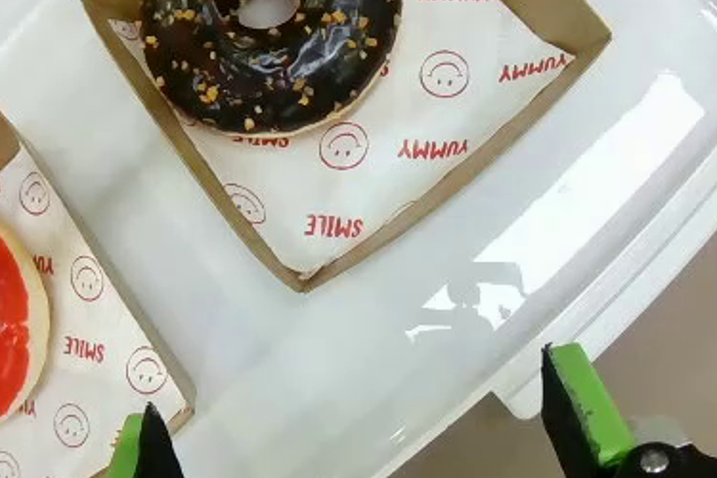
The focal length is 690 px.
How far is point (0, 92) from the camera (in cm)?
28.0
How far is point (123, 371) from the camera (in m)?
0.250
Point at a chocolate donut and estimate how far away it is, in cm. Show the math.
Location: (241, 79)
Endpoints: (143, 17), (400, 1)
Apparent size = sqrt((400 - 143)^2 + (17 - 1)^2) = 257 px
Physical size: about 8.7 cm
Distance = focal length * physical size / apparent size = 690 * 8.7 / 257 = 23.4 cm
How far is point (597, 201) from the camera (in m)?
0.220
